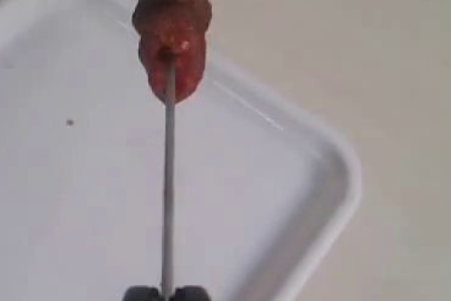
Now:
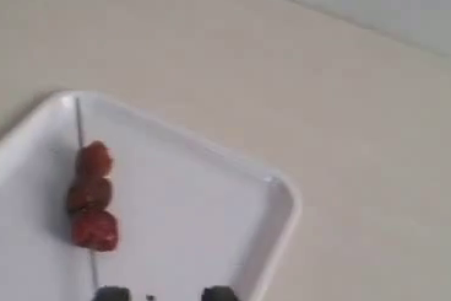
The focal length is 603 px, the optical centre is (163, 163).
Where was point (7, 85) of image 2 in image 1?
out of view
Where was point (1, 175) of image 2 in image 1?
out of view
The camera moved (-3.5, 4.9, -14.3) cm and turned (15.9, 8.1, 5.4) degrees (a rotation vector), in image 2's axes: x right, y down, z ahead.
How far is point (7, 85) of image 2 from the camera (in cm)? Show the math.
Same point in image 1: out of view, so can't triangulate
Depth by eye ≈ 45.2 cm
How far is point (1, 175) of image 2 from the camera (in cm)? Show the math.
Same point in image 1: out of view, so can't triangulate
Depth by eye ≈ 38.6 cm
